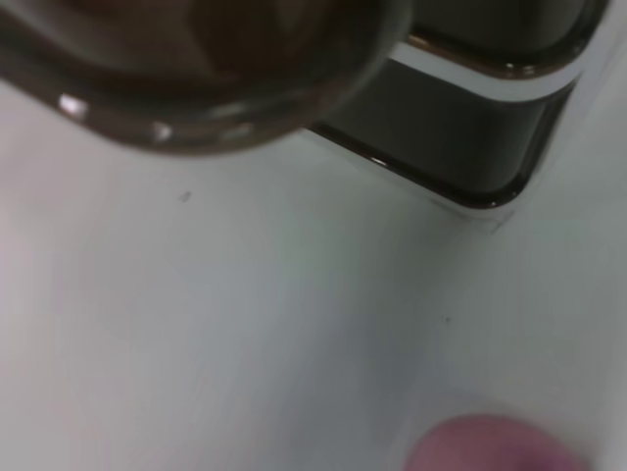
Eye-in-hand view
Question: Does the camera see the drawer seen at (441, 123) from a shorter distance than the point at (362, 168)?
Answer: yep

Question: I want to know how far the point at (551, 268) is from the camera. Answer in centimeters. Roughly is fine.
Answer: about 24 cm

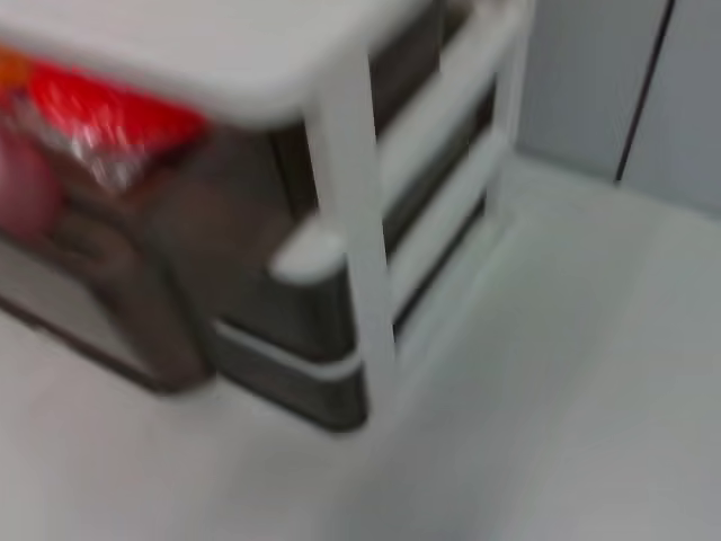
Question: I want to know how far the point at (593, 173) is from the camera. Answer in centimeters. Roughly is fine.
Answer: about 57 cm

